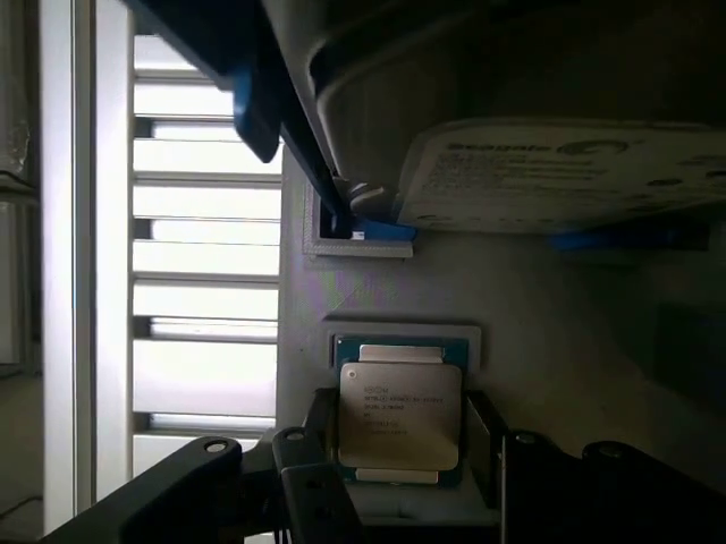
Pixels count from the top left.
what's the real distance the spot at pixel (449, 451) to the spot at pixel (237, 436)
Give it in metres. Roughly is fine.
0.09 metres or so.
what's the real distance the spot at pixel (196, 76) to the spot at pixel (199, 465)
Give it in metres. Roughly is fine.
0.15 metres or so.
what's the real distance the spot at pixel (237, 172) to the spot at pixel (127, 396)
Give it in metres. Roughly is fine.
0.10 metres or so.
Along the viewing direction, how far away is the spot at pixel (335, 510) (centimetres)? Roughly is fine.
Estimated at 7 centimetres.
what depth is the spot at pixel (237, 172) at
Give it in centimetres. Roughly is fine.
Estimated at 18 centimetres.
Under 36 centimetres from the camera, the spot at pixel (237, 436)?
yes
